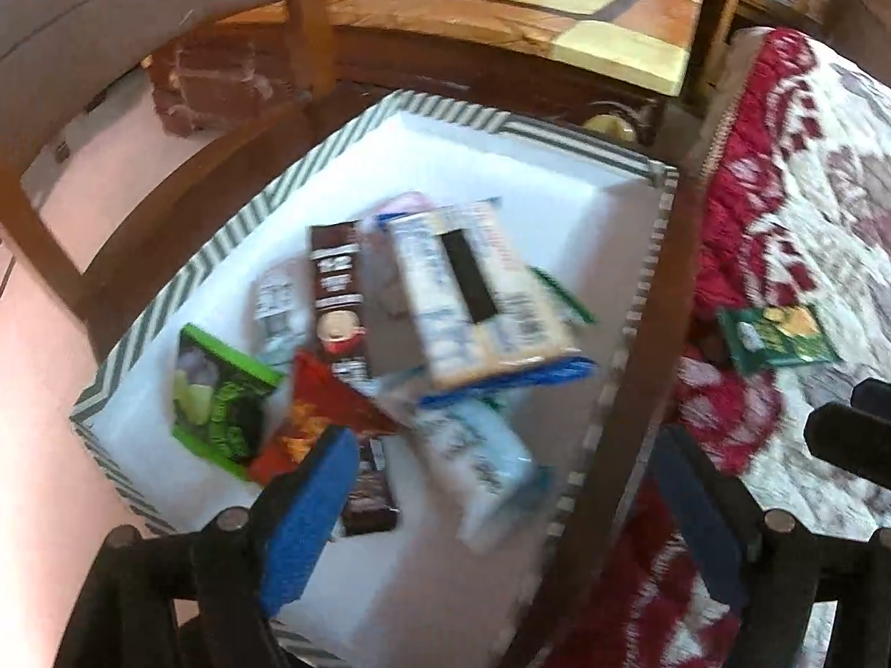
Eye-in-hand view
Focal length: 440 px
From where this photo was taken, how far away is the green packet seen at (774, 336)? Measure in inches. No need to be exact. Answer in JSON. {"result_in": 10}
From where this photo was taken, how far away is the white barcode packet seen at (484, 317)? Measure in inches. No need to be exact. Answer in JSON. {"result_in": 7}
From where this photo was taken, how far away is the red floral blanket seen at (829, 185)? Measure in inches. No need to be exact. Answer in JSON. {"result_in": 15}
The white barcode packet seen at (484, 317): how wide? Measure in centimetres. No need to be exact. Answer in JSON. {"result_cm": 6}
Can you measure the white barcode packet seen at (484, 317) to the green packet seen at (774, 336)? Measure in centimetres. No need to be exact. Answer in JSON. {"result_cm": 19}
